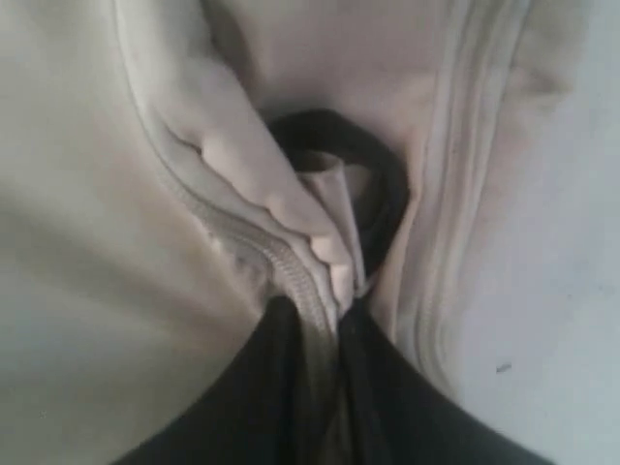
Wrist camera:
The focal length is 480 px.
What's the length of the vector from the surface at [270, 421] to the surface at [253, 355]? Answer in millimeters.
22 millimeters

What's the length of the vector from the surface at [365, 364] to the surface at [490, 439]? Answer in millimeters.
27 millimeters

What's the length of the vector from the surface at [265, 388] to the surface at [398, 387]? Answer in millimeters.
22 millimeters

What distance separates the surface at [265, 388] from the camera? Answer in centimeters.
8.0 centimeters

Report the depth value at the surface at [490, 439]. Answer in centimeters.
6.4 centimeters

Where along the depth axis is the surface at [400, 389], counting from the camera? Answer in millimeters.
78 millimeters

